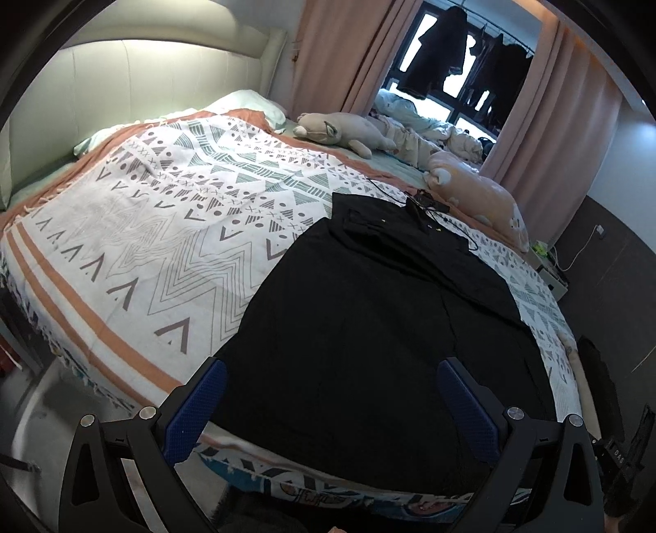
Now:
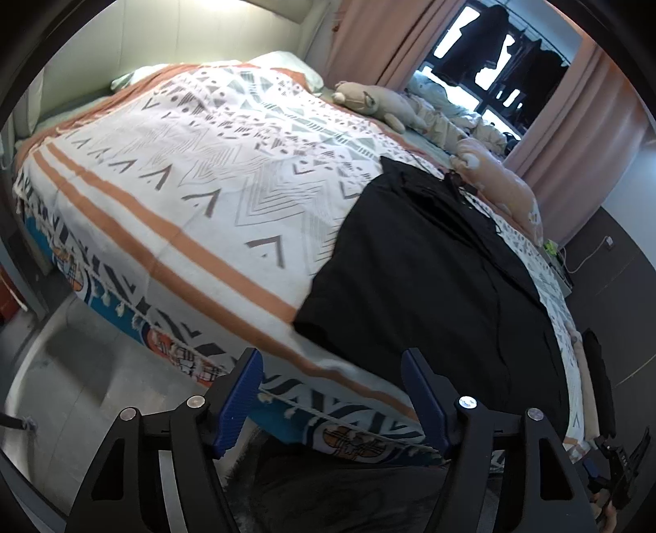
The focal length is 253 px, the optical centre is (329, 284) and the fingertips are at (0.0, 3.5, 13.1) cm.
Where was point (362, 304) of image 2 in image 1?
[254, 385]
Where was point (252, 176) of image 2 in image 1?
[170, 255]
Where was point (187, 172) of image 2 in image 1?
[115, 261]
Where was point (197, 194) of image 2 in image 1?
[118, 287]
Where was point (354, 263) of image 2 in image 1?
[253, 341]
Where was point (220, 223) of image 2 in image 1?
[135, 315]
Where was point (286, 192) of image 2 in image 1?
[200, 269]
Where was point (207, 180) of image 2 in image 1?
[129, 268]
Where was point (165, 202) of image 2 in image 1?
[95, 296]
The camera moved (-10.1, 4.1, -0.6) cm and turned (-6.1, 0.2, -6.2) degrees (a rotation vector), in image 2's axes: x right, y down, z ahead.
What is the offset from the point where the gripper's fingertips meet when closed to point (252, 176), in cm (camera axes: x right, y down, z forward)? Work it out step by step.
Same point in image 1: (170, 255)
Lens distortion: too large to triangulate
Depth ≈ 26.6 cm
Right of the camera ≈ -9.0 cm
Down from the camera ≈ -12.6 cm
From the fingertips = (right, down, depth) - fingertips = (-9.0, -12.6, 26.6) - (0.0, 3.5, 13.1) = (-9.0, -16.1, 13.5) cm
Would the fingertips close on that exact spot? no
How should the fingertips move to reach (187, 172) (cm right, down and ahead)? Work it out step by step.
Same point in image 1: (115, 261)
Lens distortion: too large to triangulate
Depth ≈ 22.6 cm
Right of the camera ≈ -15.5 cm
Down from the camera ≈ -12.2 cm
From the fingertips = (right, down, depth) - fingertips = (-15.5, -12.2, 22.6) - (0.0, 3.5, 13.1) = (-15.5, -15.7, 9.5) cm
Would the fingertips close on that exact spot? no
